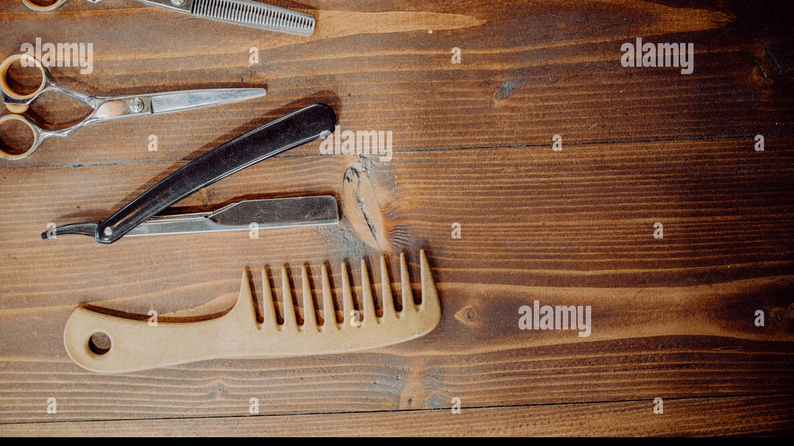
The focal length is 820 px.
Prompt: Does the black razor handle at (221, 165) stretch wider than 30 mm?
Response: No.

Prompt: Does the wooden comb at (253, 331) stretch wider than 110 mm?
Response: No.

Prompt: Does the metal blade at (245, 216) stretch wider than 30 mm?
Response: No.

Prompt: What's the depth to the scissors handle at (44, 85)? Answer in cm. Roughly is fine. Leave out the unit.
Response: 42

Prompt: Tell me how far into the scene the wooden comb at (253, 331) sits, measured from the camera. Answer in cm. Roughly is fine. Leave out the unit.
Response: 42

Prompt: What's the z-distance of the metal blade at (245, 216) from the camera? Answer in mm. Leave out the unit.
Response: 422

